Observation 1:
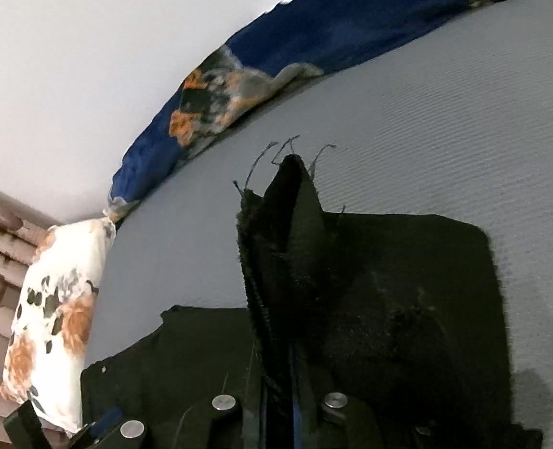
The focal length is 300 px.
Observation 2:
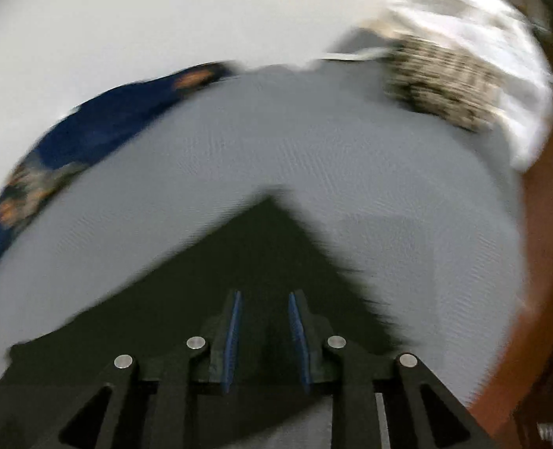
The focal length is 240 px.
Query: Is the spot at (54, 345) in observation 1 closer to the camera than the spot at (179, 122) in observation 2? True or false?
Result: false
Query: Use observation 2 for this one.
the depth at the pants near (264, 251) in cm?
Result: 20.8 cm
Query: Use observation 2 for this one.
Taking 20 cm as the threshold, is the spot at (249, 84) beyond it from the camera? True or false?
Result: true
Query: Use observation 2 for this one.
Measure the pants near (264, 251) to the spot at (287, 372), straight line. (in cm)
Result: 10.3 cm
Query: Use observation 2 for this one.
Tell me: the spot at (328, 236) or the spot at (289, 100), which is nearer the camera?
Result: the spot at (328, 236)
